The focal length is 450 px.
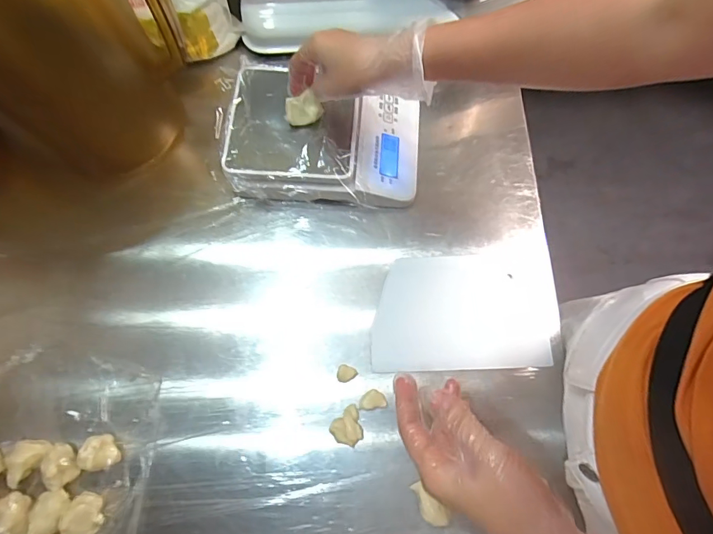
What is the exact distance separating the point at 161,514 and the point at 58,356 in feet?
0.672

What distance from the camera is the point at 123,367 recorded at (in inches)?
18.56

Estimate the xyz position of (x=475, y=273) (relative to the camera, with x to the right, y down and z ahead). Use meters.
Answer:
(0.135, 0.007, 0.507)

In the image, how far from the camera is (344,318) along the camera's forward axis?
493 mm

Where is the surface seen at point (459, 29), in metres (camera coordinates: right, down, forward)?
(0.086, -0.198, 0.373)

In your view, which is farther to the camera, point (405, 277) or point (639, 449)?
point (405, 277)

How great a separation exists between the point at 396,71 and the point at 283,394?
1.099 feet

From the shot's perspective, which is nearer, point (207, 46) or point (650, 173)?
point (207, 46)

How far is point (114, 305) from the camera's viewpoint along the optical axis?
1.663 ft

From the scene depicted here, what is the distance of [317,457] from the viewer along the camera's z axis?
45.1cm

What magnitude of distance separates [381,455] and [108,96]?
491 millimetres

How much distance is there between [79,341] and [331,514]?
33.0cm

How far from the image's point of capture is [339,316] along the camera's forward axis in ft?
1.615

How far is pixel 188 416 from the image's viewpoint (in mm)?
461

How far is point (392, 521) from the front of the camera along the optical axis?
43.1 centimetres

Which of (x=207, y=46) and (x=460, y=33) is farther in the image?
(x=207, y=46)

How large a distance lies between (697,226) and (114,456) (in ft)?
5.930

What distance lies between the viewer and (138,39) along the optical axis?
478 millimetres

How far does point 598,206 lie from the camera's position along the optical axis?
1617 mm

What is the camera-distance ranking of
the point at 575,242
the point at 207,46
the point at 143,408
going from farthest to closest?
the point at 575,242
the point at 207,46
the point at 143,408

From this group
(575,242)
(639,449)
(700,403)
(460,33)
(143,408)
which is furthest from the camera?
(575,242)

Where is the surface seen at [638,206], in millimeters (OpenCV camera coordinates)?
(1008, -217, 1593)

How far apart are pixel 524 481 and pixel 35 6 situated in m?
0.554
